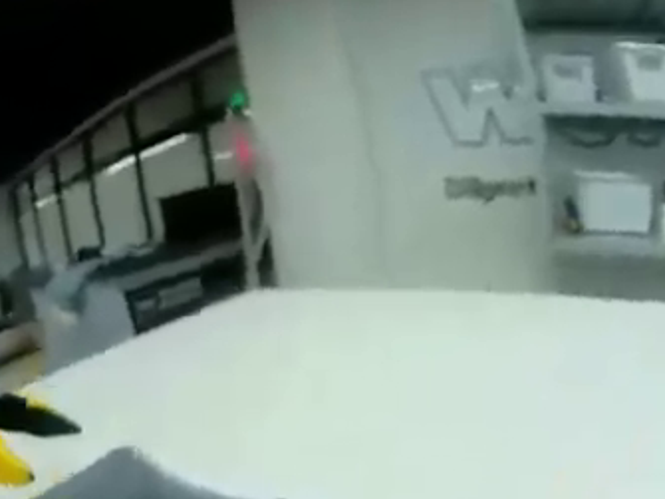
Comparing the spot at (100, 132) with the spot at (467, 380), the object at greater depth is the spot at (100, 132).
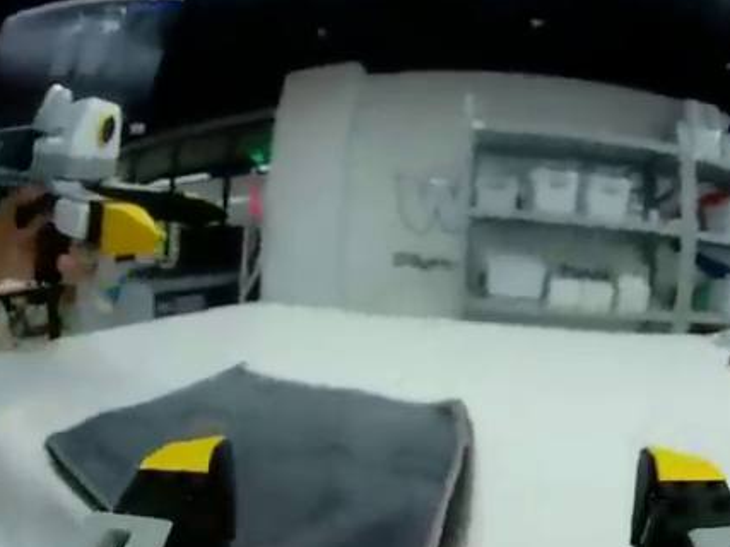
Comparing the spot at (236, 399) with the spot at (354, 479), the object at greater depth is the spot at (236, 399).
